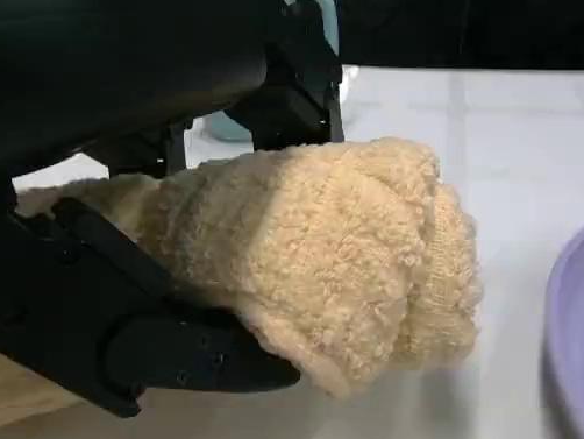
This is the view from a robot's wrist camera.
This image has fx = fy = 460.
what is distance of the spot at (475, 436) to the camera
around 13.9 centimeters
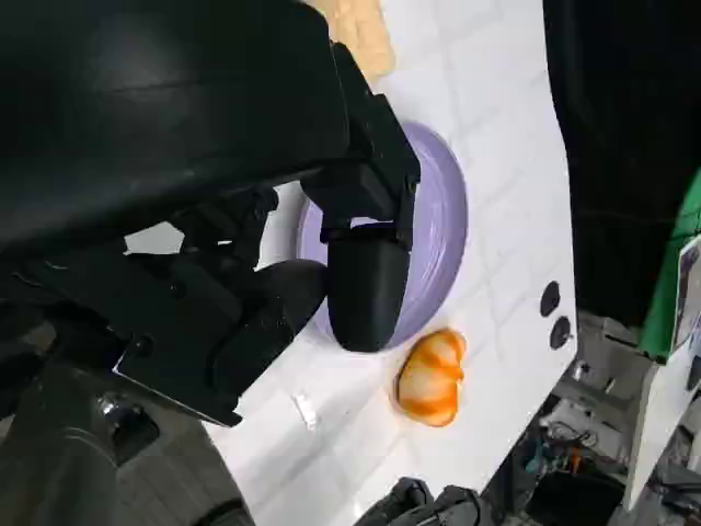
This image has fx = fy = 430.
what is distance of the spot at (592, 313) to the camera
around 102.3 centimeters
